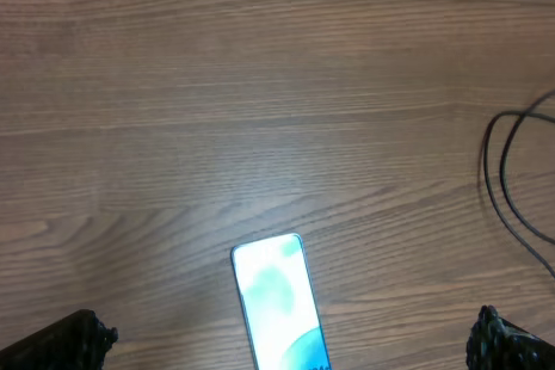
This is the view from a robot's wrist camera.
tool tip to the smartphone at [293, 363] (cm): 32.9
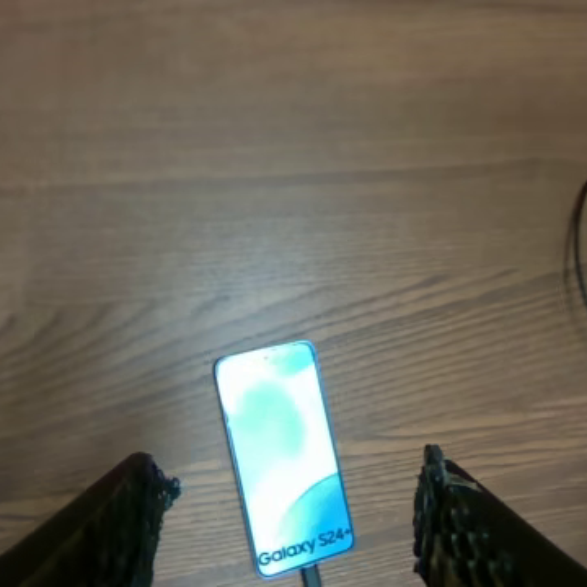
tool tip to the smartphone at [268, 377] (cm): 29.7
